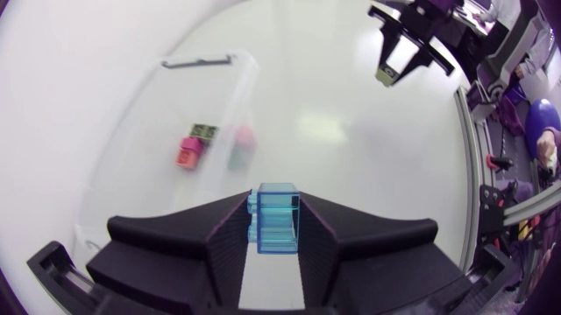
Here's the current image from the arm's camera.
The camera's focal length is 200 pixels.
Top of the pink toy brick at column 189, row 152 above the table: 3.6 centimetres
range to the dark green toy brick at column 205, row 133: 35.3 centimetres
